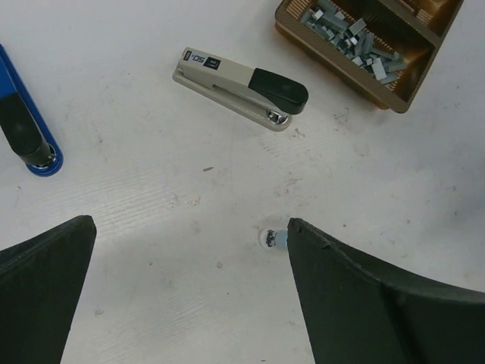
Physically, the stapler @ (x=262, y=95) is about 5.7 in in length.
Between the stapler @ (x=262, y=95) and the brown tray, the one lying at greater depth is the brown tray.
The brown tray @ (x=409, y=23) and the stapler @ (x=262, y=95) sit about 9.2 in from each other.
